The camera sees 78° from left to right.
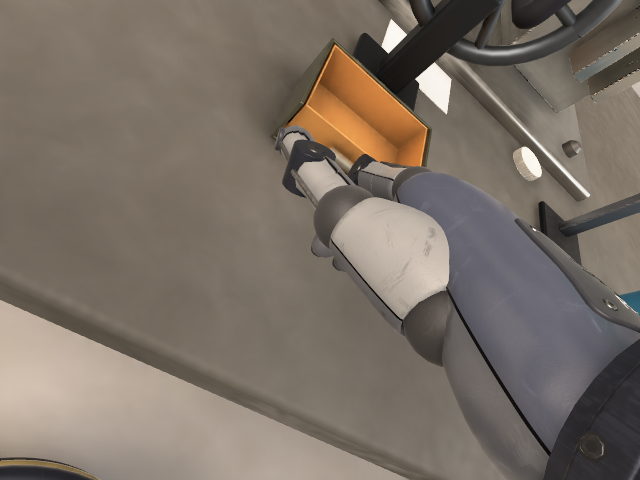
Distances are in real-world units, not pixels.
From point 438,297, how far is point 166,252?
20.5 centimetres

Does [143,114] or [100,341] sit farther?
[143,114]

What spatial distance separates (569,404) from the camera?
0.065m

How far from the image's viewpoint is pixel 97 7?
0.292 m

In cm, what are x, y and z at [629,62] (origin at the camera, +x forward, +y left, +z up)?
(63.8, -49.8, 28.5)

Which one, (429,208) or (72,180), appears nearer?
(429,208)

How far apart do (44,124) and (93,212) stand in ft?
0.203

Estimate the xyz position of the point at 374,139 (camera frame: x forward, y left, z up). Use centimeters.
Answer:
(42.0, -5.8, 10.6)

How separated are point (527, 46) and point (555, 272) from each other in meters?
0.402

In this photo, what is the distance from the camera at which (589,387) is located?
0.208 ft

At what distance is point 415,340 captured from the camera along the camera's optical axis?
0.321 feet

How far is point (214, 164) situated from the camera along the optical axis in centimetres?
30.2

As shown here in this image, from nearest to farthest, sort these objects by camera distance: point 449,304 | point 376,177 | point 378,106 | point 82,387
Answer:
point 449,304 < point 376,177 < point 378,106 < point 82,387

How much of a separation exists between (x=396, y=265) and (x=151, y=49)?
11.68 inches

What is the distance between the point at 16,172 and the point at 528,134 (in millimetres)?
696

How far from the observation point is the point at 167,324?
24.1 cm

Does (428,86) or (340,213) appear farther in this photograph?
(428,86)

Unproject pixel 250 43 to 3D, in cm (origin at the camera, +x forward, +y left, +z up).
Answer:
(37.4, 6.6, 18.5)

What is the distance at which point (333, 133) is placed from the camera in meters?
0.326

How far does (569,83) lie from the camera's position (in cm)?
72.6

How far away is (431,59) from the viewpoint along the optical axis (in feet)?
1.375

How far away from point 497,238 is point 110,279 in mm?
215

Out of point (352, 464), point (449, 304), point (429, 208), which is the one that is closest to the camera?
point (449, 304)
